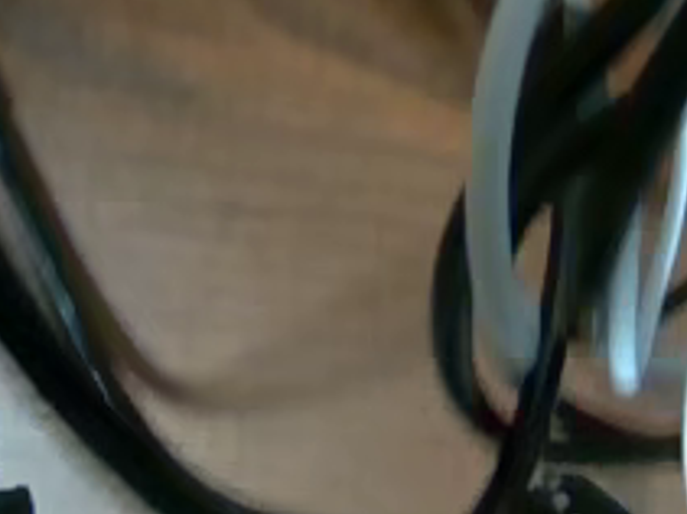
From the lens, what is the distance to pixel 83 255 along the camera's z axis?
0.173 m

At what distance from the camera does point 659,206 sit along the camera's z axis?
0.213m

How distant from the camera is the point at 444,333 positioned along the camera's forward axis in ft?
0.668

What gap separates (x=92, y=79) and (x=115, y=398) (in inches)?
2.17

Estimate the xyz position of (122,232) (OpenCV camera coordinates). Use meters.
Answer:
(-0.037, -0.004, 0.175)

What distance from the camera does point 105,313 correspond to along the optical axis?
0.582ft

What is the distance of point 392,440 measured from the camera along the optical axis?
0.675 feet

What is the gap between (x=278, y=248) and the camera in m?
0.186

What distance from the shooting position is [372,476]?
8.11 inches

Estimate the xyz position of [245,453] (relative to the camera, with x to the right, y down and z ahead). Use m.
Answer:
(-0.018, 0.035, 0.195)

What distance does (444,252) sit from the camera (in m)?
0.199

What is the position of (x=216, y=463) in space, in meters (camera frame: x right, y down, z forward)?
(-0.023, 0.037, 0.193)

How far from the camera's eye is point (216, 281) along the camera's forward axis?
18.3 cm
